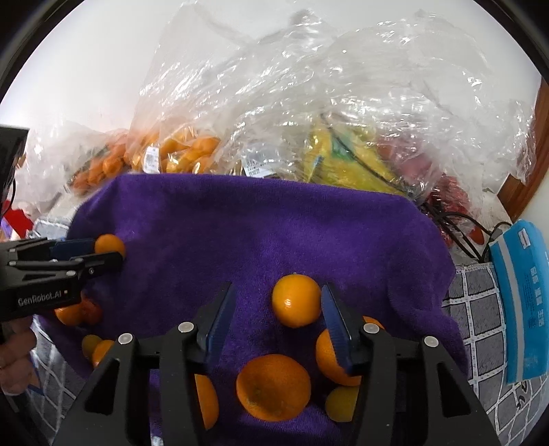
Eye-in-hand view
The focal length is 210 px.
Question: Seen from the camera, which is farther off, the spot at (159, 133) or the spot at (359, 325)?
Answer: spot at (159, 133)

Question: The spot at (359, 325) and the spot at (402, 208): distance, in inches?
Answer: 5

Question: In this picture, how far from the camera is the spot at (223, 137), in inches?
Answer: 9

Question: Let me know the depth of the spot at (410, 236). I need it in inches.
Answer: 6

